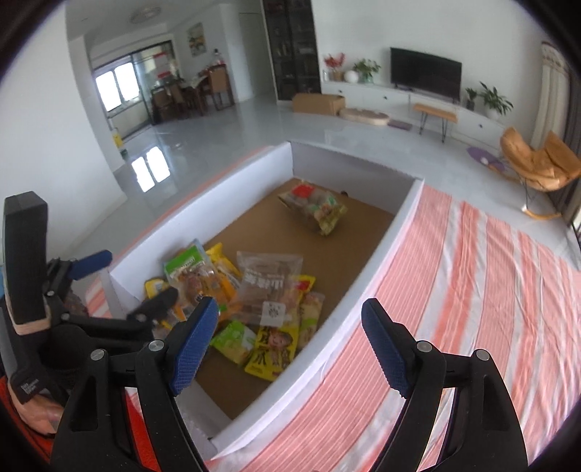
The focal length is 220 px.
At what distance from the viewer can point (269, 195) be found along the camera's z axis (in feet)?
1.652

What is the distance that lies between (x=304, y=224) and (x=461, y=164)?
1.996 meters

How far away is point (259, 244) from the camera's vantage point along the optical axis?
1.332 ft

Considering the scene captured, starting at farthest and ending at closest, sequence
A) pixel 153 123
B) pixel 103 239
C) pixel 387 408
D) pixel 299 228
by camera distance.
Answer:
pixel 153 123, pixel 103 239, pixel 299 228, pixel 387 408

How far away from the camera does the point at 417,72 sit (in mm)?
1699

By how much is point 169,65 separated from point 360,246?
5.190 m

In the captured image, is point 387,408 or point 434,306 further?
point 434,306

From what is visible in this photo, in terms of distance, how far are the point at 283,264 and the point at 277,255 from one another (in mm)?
26

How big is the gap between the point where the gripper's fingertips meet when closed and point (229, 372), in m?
0.201

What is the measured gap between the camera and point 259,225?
440 mm

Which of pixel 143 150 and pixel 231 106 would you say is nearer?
pixel 143 150

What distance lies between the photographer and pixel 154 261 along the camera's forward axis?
32.0 centimetres

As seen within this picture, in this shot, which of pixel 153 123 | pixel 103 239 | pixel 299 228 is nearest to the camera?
pixel 299 228

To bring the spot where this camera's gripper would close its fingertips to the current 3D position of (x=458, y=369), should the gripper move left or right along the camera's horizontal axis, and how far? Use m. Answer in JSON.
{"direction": "right", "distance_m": 0.063}

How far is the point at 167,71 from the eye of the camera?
10.262 ft

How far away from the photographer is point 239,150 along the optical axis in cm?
208.7

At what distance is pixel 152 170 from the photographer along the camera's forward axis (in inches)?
85.82

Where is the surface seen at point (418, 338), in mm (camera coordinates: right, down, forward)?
(187, 140, 260)

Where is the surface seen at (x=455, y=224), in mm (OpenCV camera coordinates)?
(366, -35, 390)

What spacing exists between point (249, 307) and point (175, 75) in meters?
5.198

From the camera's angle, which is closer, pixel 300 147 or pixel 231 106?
pixel 300 147

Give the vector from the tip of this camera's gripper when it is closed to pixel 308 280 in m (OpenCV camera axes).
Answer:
(0.030, 0.024, 0.201)

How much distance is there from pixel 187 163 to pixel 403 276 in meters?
2.339

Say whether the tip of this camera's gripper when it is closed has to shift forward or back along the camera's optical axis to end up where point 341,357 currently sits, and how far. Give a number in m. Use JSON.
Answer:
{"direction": "forward", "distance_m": 0.137}

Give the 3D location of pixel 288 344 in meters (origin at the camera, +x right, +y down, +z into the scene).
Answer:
(0.000, 0.128, 0.256)

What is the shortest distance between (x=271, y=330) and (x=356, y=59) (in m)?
3.084

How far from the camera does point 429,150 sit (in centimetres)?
168.3
